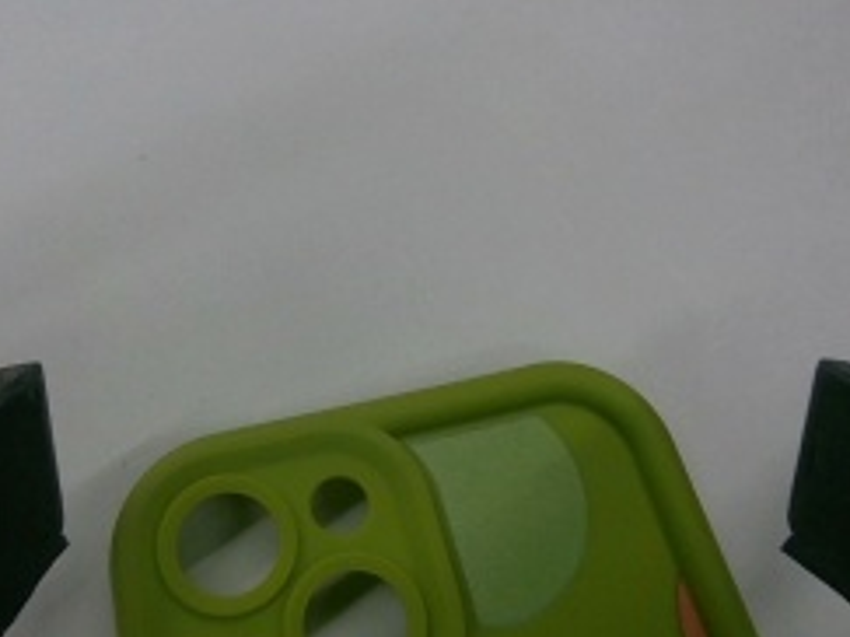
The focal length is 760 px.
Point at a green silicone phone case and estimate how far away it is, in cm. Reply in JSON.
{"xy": [470, 509], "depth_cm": 10.2}
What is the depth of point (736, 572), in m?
0.111
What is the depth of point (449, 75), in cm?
15.0
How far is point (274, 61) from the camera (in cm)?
14.9
